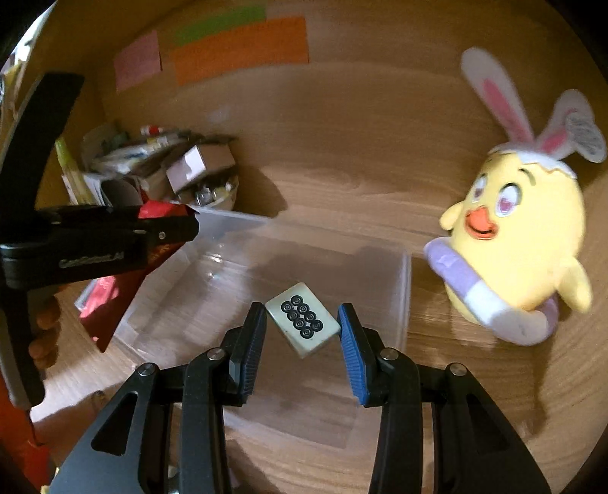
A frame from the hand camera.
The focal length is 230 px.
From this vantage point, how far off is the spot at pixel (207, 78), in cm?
Roughly 23.9 centimetres from the viewpoint.
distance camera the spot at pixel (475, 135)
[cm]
18.4 centimetres or so.
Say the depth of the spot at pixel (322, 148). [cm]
The depth is 27.1 centimetres.
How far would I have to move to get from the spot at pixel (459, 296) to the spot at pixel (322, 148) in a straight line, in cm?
That's roughly 22.6 centimetres.
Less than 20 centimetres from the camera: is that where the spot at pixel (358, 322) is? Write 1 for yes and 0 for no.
1
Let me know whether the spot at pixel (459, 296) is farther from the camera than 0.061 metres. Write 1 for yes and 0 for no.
1
